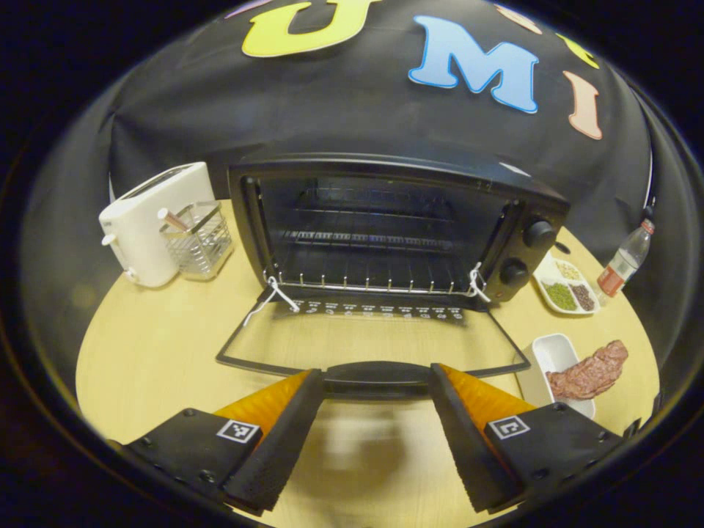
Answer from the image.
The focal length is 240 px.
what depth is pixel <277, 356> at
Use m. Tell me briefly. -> Pixel <277, 356> has a depth from the camera of 0.23 m.
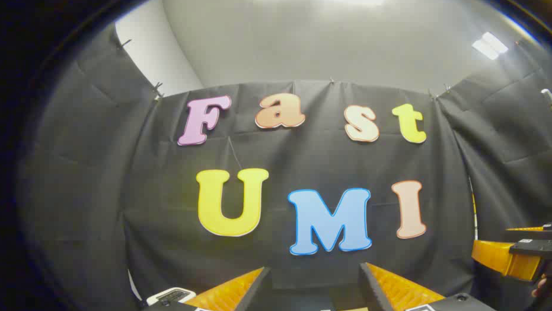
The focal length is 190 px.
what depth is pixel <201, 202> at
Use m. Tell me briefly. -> Pixel <201, 202> has a depth from the camera of 0.81 m.
